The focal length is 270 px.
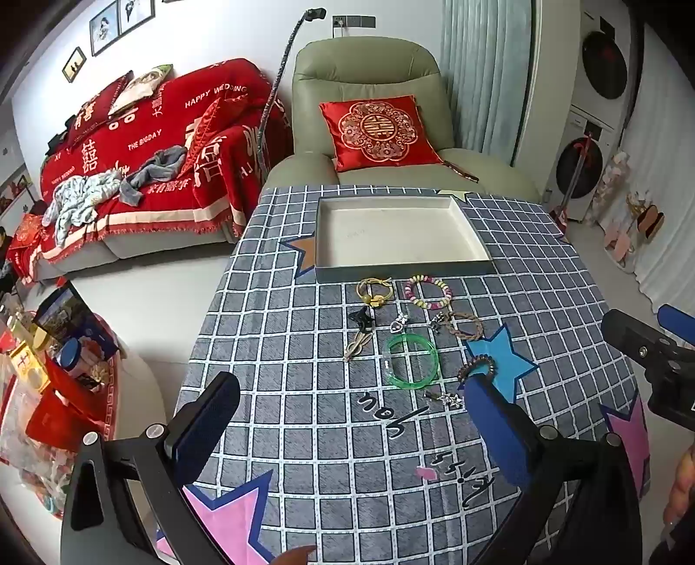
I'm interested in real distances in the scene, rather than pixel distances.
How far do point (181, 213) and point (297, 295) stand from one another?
90.7cm

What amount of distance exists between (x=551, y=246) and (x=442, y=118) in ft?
3.065

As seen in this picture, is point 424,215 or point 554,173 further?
point 554,173

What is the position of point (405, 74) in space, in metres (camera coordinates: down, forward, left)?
(-1.063, 0.937, -0.265)

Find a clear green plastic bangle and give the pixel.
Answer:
(413, 360)

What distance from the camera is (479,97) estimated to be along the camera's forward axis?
0.890 metres

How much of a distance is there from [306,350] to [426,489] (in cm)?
22.9

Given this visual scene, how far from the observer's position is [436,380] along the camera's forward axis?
0.312 m

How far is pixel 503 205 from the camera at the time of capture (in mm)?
575

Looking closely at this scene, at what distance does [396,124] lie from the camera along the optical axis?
0.901 meters

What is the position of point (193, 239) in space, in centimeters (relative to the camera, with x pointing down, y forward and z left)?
(-26.8, 108.2, 73.4)

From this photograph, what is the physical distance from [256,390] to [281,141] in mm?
1404

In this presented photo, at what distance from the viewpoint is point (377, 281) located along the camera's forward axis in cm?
41.0

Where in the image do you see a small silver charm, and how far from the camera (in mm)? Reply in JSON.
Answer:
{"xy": [399, 322], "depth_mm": 365}

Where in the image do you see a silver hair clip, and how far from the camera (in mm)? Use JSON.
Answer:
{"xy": [447, 399], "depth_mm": 294}

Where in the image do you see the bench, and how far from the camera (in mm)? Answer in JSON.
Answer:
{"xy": [304, 435], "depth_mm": 274}

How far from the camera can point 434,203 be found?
1.775 ft

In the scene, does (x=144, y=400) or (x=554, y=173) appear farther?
(x=554, y=173)

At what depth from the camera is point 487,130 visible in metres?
0.948

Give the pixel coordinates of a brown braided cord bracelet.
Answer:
(467, 325)

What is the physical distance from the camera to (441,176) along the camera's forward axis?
839mm

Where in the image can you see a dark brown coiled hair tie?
(476,364)

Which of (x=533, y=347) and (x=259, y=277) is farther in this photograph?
(x=259, y=277)
